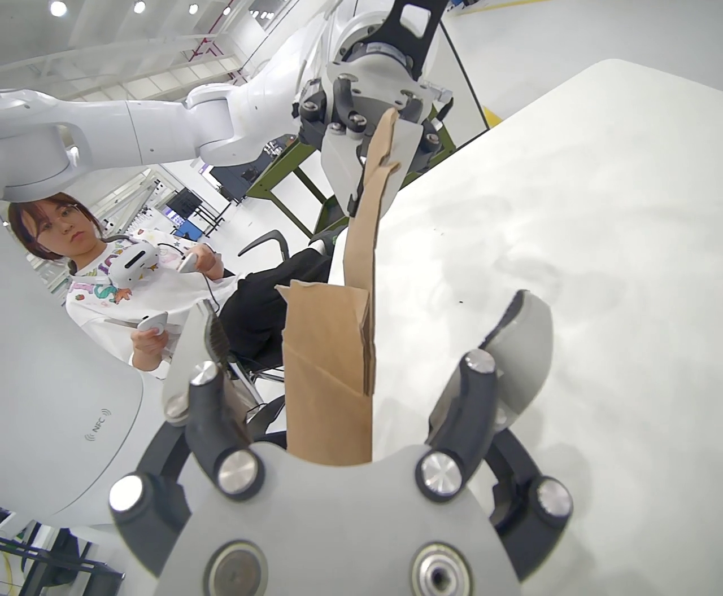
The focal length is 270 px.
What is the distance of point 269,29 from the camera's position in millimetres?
4222

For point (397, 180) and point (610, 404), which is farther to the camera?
point (610, 404)

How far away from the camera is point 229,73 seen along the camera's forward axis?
4537 mm

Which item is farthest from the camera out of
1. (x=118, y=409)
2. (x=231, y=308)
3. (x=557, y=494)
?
(x=231, y=308)

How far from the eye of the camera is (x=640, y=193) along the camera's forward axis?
0.246 metres

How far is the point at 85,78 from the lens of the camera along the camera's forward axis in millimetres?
3281

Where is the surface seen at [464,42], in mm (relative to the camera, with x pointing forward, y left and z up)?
(2186, -897, 2076)

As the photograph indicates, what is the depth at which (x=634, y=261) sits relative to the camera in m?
0.218

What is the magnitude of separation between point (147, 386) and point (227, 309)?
0.263 m

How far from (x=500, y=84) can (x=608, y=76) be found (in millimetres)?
1405

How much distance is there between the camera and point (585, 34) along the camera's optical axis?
1.157 m

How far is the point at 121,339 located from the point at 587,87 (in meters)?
1.109

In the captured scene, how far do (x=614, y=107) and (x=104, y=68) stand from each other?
584.3cm

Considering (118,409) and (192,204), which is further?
(192,204)

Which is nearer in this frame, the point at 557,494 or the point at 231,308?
the point at 557,494

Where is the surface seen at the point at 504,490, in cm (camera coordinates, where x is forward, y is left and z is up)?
(7.4, -4.2, -6.1)

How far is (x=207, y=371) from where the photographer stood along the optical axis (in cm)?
8.1

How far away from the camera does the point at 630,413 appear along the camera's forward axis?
0.167 meters

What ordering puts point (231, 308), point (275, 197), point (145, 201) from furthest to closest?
point (145, 201), point (275, 197), point (231, 308)

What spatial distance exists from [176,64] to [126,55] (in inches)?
34.46

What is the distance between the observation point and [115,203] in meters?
3.672

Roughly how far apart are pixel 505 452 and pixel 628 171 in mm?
353

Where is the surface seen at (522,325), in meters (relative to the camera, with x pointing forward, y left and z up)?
(0.082, -0.050, -0.013)
